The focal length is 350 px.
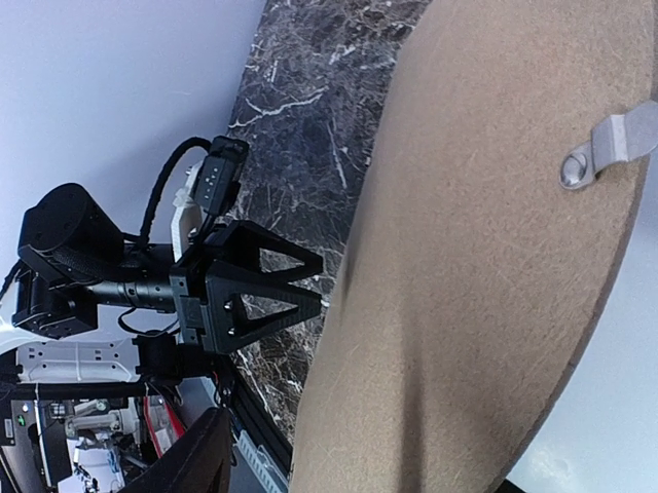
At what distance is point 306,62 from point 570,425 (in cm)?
47.8

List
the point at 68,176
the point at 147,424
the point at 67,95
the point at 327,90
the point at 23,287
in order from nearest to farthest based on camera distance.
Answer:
the point at 23,287, the point at 327,90, the point at 67,95, the point at 68,176, the point at 147,424

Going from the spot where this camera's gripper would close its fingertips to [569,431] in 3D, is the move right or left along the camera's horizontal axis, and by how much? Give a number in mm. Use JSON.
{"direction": "right", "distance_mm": 158}

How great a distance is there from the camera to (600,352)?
0.523 feet

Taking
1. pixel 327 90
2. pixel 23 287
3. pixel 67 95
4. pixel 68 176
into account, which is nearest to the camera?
pixel 23 287

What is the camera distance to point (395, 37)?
305mm

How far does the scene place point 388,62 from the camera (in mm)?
311

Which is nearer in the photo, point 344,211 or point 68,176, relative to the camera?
point 344,211

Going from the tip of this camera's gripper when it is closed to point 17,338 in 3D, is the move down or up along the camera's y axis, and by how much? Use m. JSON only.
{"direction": "down", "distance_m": 0.041}

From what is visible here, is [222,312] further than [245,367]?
No

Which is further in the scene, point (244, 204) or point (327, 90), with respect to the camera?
point (244, 204)

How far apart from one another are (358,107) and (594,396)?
1.074 ft

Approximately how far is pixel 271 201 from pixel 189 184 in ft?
0.80

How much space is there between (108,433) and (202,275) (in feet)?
4.59

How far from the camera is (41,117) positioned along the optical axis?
0.45 meters

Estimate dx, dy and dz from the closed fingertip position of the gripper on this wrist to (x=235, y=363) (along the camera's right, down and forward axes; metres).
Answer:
(-0.133, 0.132, 0.435)

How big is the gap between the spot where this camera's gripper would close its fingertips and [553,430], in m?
0.18

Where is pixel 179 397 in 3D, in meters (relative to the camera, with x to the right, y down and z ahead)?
(-0.346, 0.373, 0.770)

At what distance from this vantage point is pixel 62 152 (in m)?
0.49

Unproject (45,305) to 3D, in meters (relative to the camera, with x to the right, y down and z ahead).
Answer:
(-0.232, 0.050, 0.234)

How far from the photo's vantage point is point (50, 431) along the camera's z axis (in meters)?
0.73

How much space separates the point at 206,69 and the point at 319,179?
0.39 meters

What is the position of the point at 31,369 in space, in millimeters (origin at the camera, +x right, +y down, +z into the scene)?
(-401, 170, 357)

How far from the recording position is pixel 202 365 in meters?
0.56

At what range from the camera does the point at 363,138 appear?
0.34 metres

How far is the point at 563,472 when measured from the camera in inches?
6.27

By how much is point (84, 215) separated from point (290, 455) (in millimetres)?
374
